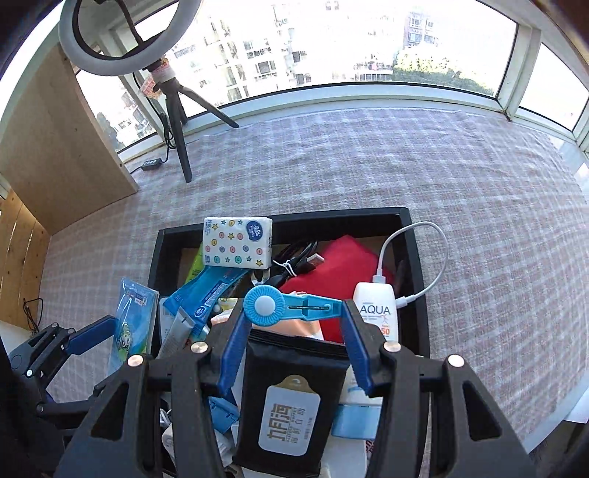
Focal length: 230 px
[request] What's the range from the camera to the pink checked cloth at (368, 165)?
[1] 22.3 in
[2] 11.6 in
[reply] [2]
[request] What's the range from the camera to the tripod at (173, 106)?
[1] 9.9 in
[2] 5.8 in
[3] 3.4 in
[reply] [1]
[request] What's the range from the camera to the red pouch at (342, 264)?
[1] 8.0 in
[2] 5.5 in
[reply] [1]
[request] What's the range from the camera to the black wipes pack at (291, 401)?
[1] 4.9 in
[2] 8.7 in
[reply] [1]
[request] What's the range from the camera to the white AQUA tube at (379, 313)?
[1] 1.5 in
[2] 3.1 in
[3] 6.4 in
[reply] [3]
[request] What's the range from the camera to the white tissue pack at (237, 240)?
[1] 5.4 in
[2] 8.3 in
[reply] [2]
